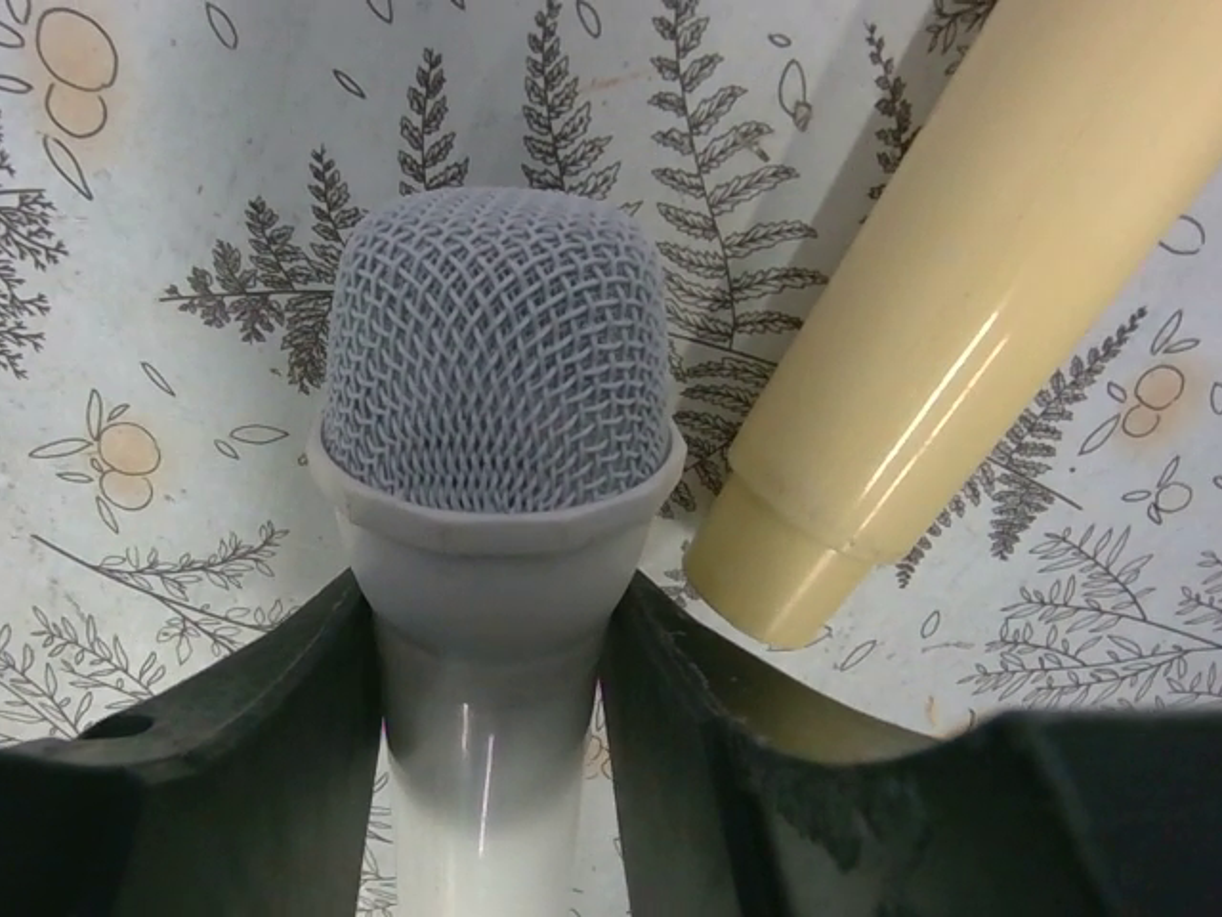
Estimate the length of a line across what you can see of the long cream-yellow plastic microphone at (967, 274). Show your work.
Real size ≈ 3.2 cm
Endpoints: (878, 202), (1066, 353)
Size in pixels = √((1066 - 878)² + (353 - 202)²) = 241 px
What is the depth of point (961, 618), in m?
0.162
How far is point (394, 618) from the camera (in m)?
0.110
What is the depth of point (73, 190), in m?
0.120
